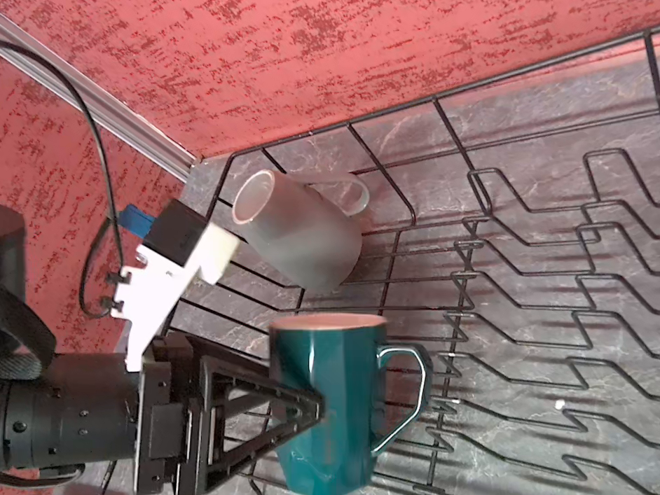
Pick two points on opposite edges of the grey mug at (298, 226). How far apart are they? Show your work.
Physical size ~ 11.9 cm
Edges: (230, 216), (362, 237)
Size in the image = sqrt((362 - 230)**2 + (237 - 216)**2) = 134 px
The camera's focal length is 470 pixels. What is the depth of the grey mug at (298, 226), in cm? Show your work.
Distance from the camera = focal length * physical size / size in the image = 470 * 11.9 / 134 = 41.7 cm
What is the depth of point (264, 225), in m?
0.396
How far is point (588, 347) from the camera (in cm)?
33.1
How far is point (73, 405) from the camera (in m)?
0.242
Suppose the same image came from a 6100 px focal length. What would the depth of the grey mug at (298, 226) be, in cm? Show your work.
Distance from the camera = focal length * physical size / size in the image = 6100 * 11.9 / 134 = 541.7 cm
